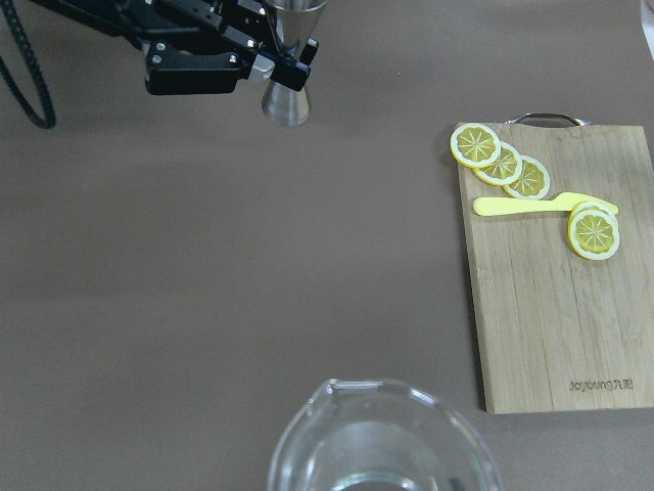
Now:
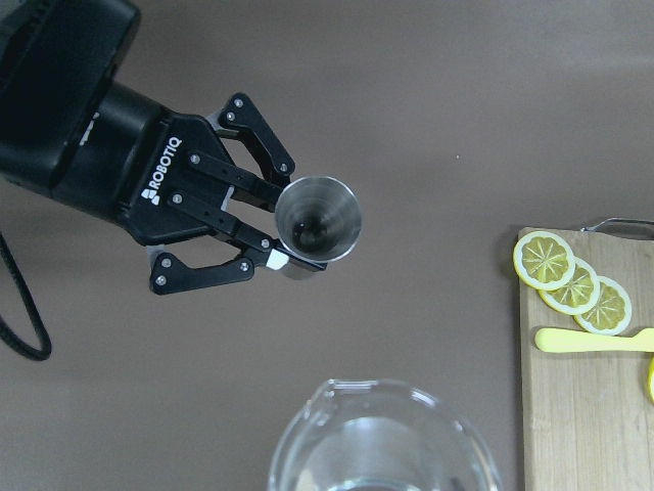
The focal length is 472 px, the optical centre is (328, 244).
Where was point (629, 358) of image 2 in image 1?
[552, 218]
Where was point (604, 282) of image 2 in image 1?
[526, 160]
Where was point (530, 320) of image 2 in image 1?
[468, 193]
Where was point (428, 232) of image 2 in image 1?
[379, 133]
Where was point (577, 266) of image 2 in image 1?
[503, 148]
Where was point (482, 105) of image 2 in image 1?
[416, 33]
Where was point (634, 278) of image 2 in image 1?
[549, 156]
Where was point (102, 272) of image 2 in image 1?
[98, 179]
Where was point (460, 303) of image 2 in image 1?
[410, 187]
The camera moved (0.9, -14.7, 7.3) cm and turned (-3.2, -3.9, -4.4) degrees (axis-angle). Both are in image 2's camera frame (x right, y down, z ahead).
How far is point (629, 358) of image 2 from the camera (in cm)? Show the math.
Same point in image 1: (552, 218)
Lens distortion: small
Corrected for the turn = (552, 218) rotated by (3.2, 3.9, 4.4) degrees = (596, 209)
Parallax in y = 209 - 358 = -149 px
Pixels from centre = 209 - 244 = -35 px
Depth = (focal length * move down - pixels from centre * move ahead) / parallax = (472 * (-14.7) - (-35) * 7.3) / (-149) = (-6938.4 - (-255.5)) / (-149) = -6682.9 / (-149) = 44.9 cm
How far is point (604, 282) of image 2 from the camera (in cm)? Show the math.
Same point in image 1: (526, 160)
Lens distortion: small
Corrected for the turn = (526, 160) rotated by (3.2, 3.9, 4.4) degrees = (575, 147)
Parallax in y = 147 - 282 = -135 px
Pixels from centre = 147 - 244 = -97 px
Depth = (focal length * move down - pixels from centre * move ahead) / parallax = (472 * (-14.7) - (-97) * 7.3) / (-135) = (-6938.4 - (-708.1)) / (-135) = -6230.3 / (-135) = 46.2 cm
